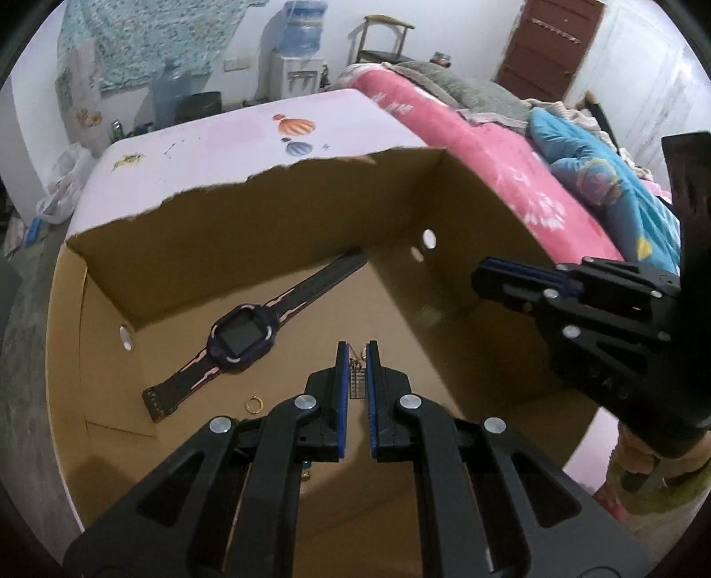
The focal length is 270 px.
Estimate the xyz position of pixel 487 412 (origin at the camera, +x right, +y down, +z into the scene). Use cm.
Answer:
(11.3, 11.3, 20.0)

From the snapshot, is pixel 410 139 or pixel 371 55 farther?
pixel 371 55

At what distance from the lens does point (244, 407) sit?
0.560 feet

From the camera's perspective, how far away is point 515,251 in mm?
176

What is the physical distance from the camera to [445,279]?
10.20 inches

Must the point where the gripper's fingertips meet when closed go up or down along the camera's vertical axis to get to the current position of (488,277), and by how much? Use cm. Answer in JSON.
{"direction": "up", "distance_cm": 3.8}

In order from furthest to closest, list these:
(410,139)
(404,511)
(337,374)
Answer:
(410,139)
(404,511)
(337,374)

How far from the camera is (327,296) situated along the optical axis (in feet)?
0.765

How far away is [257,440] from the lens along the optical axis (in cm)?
6.6

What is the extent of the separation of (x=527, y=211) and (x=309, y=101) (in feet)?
1.444

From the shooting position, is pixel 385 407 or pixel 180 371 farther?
pixel 180 371

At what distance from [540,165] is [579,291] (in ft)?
1.911

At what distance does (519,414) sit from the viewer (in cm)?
18.2

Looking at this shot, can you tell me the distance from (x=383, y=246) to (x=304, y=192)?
12.1cm

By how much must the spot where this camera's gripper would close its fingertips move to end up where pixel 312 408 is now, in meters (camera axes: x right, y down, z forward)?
(-0.013, 0.003, -0.055)

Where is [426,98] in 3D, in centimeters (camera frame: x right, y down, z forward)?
(14.6, -39.0, 47.1)

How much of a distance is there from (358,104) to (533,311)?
507 millimetres

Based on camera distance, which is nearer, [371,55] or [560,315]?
[560,315]

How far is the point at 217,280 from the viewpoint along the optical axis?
0.650 ft

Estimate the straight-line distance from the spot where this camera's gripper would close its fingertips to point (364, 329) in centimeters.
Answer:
9.4

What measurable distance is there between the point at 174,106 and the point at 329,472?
177.4 centimetres

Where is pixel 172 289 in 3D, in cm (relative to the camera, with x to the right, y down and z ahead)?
(-14.3, 0.5, 17.6)

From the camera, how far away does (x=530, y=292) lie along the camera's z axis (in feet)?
0.373

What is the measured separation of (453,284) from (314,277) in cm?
13.0

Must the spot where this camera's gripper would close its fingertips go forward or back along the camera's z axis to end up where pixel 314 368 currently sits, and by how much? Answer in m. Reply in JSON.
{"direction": "forward", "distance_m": 0.068}

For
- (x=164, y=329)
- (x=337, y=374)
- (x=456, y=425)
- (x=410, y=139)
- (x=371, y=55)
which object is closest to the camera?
(x=456, y=425)

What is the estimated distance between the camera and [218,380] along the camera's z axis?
0.177 meters
